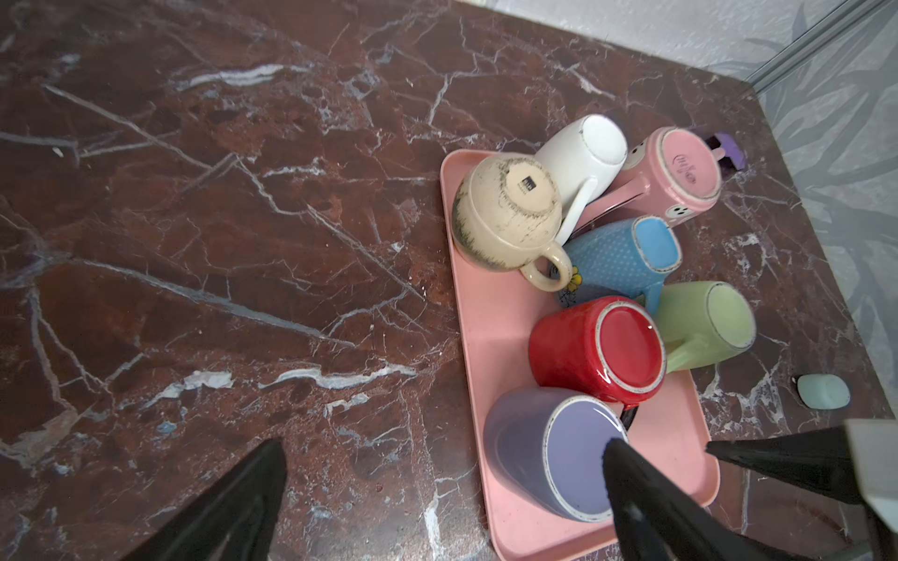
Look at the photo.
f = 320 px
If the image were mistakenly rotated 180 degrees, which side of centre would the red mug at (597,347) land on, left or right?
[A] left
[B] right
[A] left
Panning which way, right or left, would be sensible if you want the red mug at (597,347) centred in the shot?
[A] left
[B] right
[B] right
